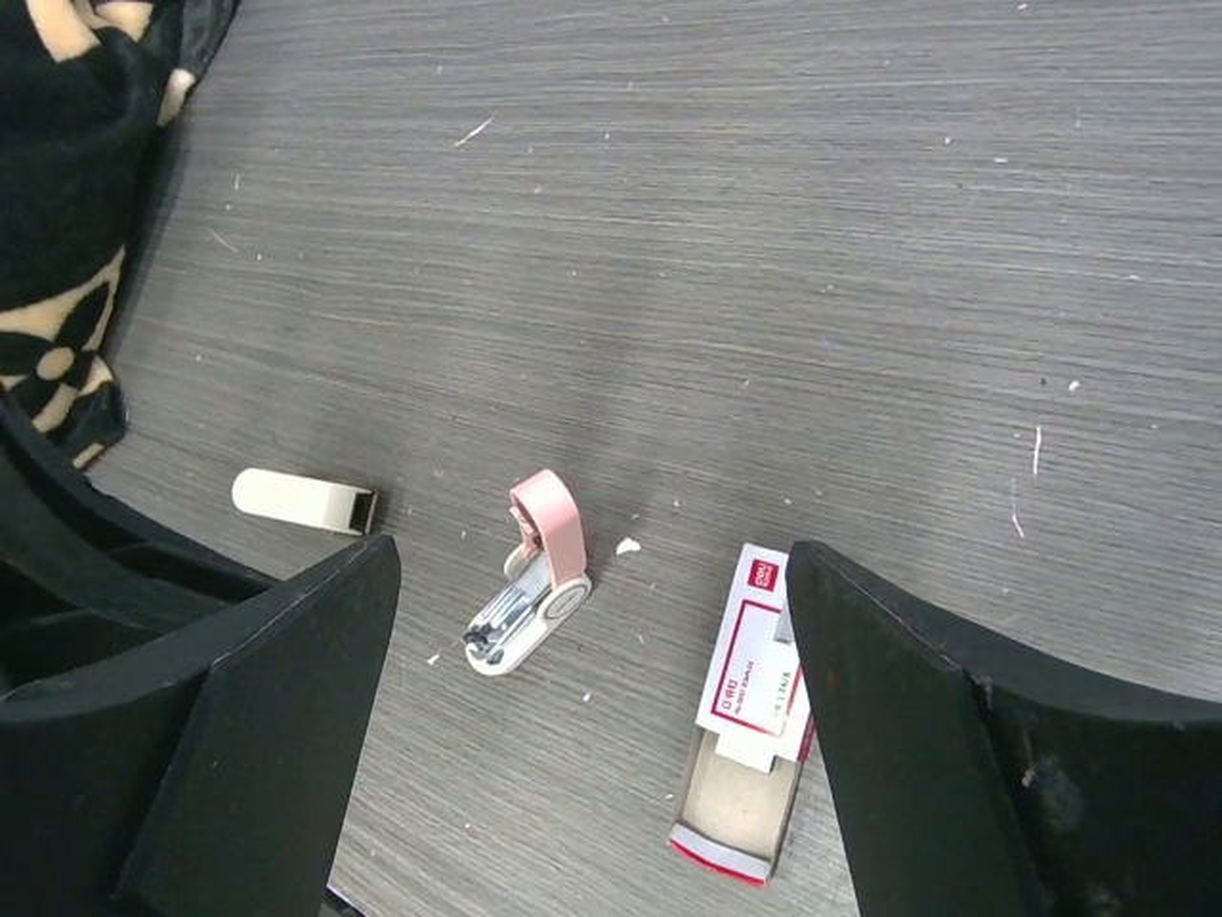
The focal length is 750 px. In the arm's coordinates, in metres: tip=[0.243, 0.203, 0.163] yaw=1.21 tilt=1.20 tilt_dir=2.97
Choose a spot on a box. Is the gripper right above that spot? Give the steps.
Box: at (753, 715)
Going straight down, the gripper lands at: (762, 614)
Error right in the image: about -0.005 m
Error up in the image: about -0.034 m
Image right, in the arm's axes = (cos(yaw), sin(yaw)) = (cos(1.21), sin(1.21)) = (0.353, 0.936)
Image up, in the arm's axes = (-sin(yaw), cos(yaw)) = (-0.936, 0.353)
Move = error right * image right + error up * image up = -0.005 * (0.353, 0.936) + (-0.034) * (-0.936, 0.353) = (0.030, -0.017) m
Target = tip + move = (0.243, 0.203) + (0.030, -0.017) = (0.273, 0.186) m
Distance to move = sqrt(0.030^2 + (-0.017)^2) = 0.034 m
Lined up (within 0.02 m)? 0.034 >= 0.02, so no
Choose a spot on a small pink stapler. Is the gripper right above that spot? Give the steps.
Small pink stapler: at (548, 587)
Going straight down, the gripper lands at: (762, 614)
Error right in the image: about -0.083 m
Error up in the image: about 0.014 m
Image right, in the arm's axes = (cos(yaw), sin(yaw)) = (cos(1.21), sin(1.21)) = (0.353, 0.936)
Image up, in the arm's axes = (-sin(yaw), cos(yaw)) = (-0.936, 0.353)
Move = error right * image right + error up * image up = -0.083 * (0.353, 0.936) + 0.014 * (-0.936, 0.353) = (-0.042, -0.073) m
Target = tip + move = (0.243, 0.203) + (-0.042, -0.073) = (0.201, 0.130) m
Distance to move = sqrt((-0.042)^2 + (-0.073)^2) = 0.084 m
Lined up (within 0.02 m)? 0.084 >= 0.02, so no
